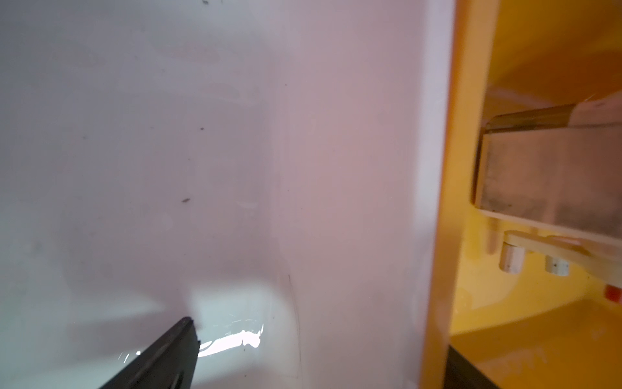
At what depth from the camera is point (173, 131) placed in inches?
3.50

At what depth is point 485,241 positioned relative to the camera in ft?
0.52

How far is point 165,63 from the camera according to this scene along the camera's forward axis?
0.280ft

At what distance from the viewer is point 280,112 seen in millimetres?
102

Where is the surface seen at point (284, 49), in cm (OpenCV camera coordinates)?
(-0.8, -6.5, 9.9)

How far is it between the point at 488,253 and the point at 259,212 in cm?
17.2

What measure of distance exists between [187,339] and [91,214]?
2.32 inches

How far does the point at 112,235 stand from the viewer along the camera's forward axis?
0.09 metres

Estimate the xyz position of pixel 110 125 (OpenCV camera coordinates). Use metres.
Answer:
(-0.073, -0.027, 0.082)

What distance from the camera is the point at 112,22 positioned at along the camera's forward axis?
3.11 inches

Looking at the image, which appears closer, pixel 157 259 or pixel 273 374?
pixel 157 259

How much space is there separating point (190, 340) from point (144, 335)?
0.02m

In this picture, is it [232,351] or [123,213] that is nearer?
[123,213]

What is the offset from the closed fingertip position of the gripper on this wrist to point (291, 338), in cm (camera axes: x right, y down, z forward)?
(-0.6, 1.9, 2.2)

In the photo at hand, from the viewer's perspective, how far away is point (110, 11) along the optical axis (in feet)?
0.26

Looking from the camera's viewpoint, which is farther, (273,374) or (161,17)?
(273,374)

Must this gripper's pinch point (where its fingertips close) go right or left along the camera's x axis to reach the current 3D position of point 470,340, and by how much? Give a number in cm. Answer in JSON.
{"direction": "right", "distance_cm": 13.1}

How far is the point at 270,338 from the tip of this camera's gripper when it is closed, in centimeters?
3.0

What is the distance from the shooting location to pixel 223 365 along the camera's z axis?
10.7cm

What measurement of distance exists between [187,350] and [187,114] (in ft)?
0.30

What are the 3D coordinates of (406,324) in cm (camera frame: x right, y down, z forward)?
(6.7, 7.4, 13.9)

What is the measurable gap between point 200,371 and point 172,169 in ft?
0.29

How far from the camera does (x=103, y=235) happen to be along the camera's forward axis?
0.280 ft

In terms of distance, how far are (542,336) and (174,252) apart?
314 mm

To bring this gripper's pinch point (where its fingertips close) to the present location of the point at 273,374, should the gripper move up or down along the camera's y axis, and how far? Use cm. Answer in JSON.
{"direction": "down", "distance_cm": 3.7}
